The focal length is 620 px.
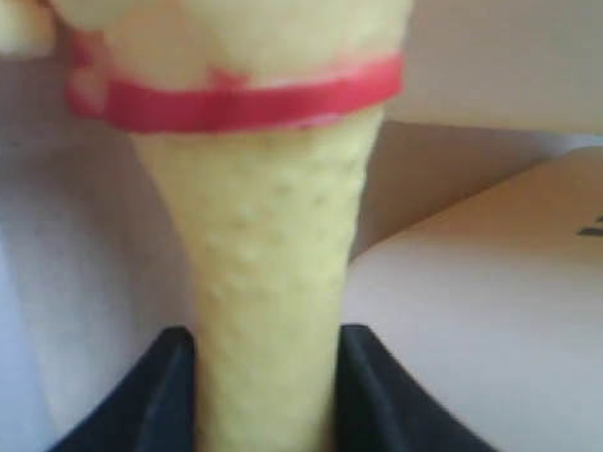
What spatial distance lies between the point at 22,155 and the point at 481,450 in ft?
0.295

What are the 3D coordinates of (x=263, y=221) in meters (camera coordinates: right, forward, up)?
(-0.005, 0.080, 0.001)

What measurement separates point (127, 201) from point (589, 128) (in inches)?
3.76

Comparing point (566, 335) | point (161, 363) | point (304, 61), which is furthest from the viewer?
point (566, 335)

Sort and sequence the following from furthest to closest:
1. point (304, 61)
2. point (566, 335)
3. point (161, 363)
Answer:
point (566, 335), point (161, 363), point (304, 61)

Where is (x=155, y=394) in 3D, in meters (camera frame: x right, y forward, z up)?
(-0.021, 0.089, -0.024)

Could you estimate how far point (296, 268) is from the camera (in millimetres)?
85

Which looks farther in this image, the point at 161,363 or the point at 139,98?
the point at 161,363

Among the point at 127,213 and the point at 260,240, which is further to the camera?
the point at 127,213

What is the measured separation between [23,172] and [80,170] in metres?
0.011

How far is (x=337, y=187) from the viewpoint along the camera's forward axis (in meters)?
0.082

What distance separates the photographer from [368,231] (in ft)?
0.601

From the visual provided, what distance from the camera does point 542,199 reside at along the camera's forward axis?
0.191m

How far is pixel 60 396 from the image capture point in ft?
0.408

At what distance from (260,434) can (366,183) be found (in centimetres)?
9.9

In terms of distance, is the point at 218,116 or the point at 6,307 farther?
the point at 6,307

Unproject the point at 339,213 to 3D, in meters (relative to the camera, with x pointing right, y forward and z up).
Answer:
(0.005, 0.085, 0.002)

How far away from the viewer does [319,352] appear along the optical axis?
9.5 centimetres

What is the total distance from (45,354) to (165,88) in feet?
0.241

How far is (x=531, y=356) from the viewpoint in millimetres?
123

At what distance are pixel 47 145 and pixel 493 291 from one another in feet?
0.316

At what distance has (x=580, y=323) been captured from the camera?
0.406 feet

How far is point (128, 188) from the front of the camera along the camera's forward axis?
0.129m
